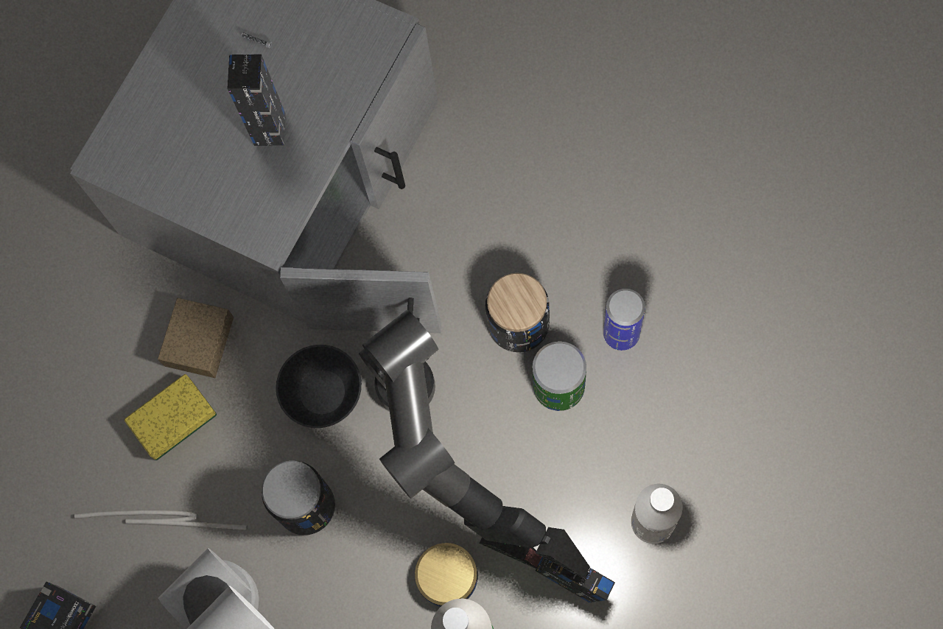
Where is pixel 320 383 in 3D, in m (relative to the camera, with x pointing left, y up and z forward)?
(0.218, -0.099, 2.167)

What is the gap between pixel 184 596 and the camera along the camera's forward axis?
6.378 feet

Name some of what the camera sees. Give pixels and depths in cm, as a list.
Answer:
- jar (298,497): 198.7 cm
- can (623,319): 203.7 cm

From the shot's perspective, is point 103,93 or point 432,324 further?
point 103,93

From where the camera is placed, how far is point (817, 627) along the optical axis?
6.679 ft

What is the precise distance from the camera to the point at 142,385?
2.184 metres

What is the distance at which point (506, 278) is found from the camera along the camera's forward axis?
2.085 m

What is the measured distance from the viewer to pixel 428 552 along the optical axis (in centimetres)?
205.7

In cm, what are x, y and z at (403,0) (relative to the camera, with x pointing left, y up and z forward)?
(10.7, 49.1, 234.5)

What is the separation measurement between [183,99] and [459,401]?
0.572m

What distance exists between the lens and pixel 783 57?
2284 millimetres

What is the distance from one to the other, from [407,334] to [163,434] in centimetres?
49.0

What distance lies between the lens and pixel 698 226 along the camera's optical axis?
2.212 m

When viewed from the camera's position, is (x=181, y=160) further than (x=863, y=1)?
No

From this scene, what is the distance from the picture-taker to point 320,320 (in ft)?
7.039

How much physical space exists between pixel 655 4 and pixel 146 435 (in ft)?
3.312

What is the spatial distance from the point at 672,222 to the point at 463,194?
1.029ft

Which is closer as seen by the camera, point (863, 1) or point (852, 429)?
point (852, 429)
